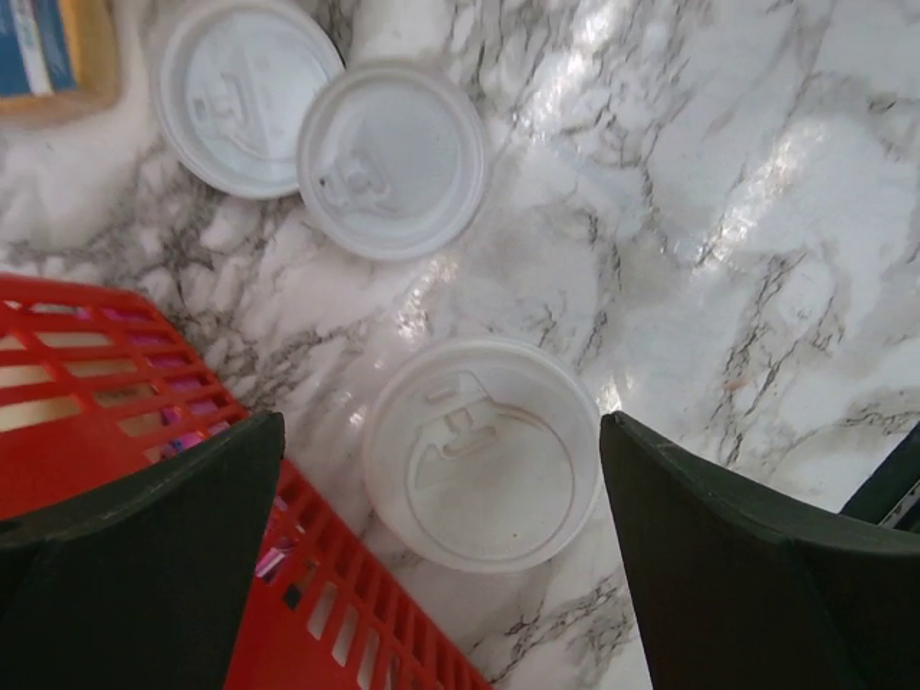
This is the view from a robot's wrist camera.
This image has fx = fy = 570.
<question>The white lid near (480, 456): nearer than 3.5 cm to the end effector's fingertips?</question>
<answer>No</answer>
